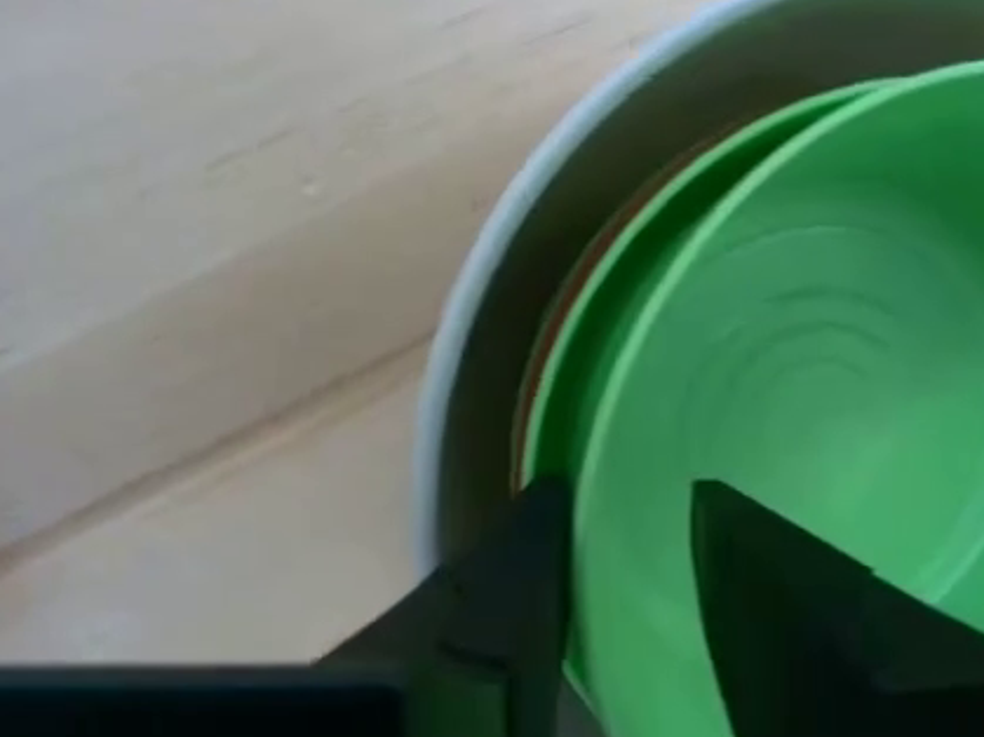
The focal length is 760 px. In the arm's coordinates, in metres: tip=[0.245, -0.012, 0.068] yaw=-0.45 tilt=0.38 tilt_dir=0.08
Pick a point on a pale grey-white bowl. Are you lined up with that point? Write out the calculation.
Pale grey-white bowl: at (468, 348)
Where the gripper would land: (511, 416)
Gap right in the picture ≈ -0.011 m
Gap up in the picture ≈ 0.017 m
Picture right, in the arm's axes = (cos(yaw), sin(yaw)) = (cos(-0.45), sin(-0.45)) = (0.900, -0.435)
Picture up, in the arm's axes = (-sin(yaw), cos(yaw)) = (0.435, 0.900)
Move = gap right × picture right + gap up × picture up = -0.011 × (0.900, -0.435) + 0.017 × (0.435, 0.900) = (-0.003, 0.020) m
Target = tip + move = (0.245, -0.012) + (-0.003, 0.020) = (0.242, 0.008) m
Length of the move = √((-0.003)² + 0.020²) = 0.02022 m
Lined up (within 0.02 m)? 0.02022 ≥ 0.02, so no
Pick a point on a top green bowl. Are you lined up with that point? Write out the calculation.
Top green bowl: at (931, 369)
Where the gripper would land: (511, 416)
Gap right in the picture ≈ 0.080 m
Gap up in the picture ≈ 0.012 m
Picture right, in the arm's axes = (cos(yaw), sin(yaw)) = (cos(-0.45), sin(-0.45)) = (0.900, -0.435)
Picture up, in the arm's axes = (-sin(yaw), cos(yaw)) = (0.435, 0.900)
Move = gap right × picture right + gap up × picture up = 0.080 × (0.900, -0.435) + 0.012 × (0.435, 0.900) = (0.077, -0.024) m
Target = tip + move = (0.245, -0.012) + (0.077, -0.024) = (0.322, -0.036) m
Length of the move = √(0.077² + (-0.024)²) = 0.081 m
Lined up (within 0.02 m)? 0.081 ≥ 0.02, so no
